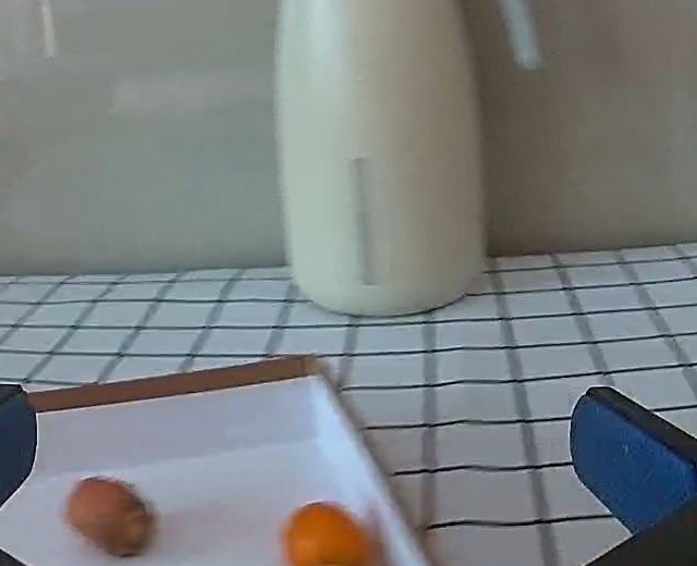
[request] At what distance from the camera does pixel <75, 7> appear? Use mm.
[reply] About 584 millimetres
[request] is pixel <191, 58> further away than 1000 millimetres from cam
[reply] No
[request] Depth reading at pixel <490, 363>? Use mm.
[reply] About 456 millimetres
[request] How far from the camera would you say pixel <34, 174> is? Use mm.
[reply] About 635 millimetres
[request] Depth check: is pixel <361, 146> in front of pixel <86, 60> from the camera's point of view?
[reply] Yes
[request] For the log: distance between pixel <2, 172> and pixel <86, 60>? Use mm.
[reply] About 125 millimetres
